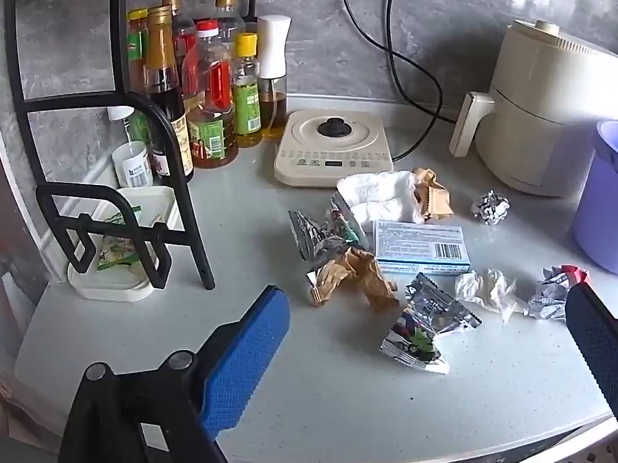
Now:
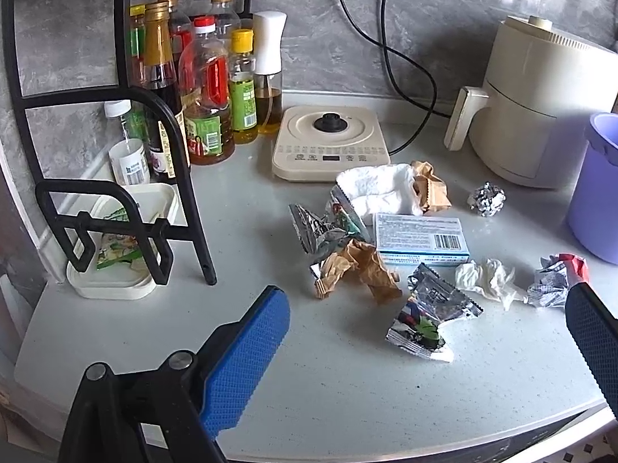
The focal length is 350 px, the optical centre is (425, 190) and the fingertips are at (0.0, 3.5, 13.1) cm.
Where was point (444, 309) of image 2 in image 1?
[440, 320]
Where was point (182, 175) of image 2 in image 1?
[179, 183]
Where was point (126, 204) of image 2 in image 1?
[123, 209]
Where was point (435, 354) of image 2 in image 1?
[430, 366]
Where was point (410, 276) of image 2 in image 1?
[408, 286]
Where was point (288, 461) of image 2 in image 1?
out of view
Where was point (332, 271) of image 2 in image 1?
[329, 279]
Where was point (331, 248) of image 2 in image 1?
[328, 255]
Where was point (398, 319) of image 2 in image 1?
[393, 330]
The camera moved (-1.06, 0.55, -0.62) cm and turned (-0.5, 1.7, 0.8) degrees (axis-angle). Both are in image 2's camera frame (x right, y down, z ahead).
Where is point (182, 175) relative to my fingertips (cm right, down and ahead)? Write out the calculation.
Same point in image 1: (179, 183)
Lens distortion: too large to triangulate
Depth: about 22.5 cm
Right of the camera: about -19.0 cm
Down from the camera: about -1.2 cm
From the fingertips = (right, down, depth) - fingertips = (-19.0, -1.2, 22.5) - (0.0, 3.5, 13.1) = (-19.0, -4.7, 9.4) cm
Would closing now pinch that exact spot? no
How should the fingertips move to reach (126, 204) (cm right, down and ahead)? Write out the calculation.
Same point in image 1: (123, 209)
Lens distortion: too large to triangulate
Depth: about 18.9 cm
Right of the camera: about -22.3 cm
Down from the camera: about 1.0 cm
From the fingertips = (right, down, depth) - fingertips = (-22.3, 1.0, 18.9) - (0.0, 3.5, 13.1) = (-22.3, -2.5, 5.8) cm
Would closing now pinch that exact spot? no
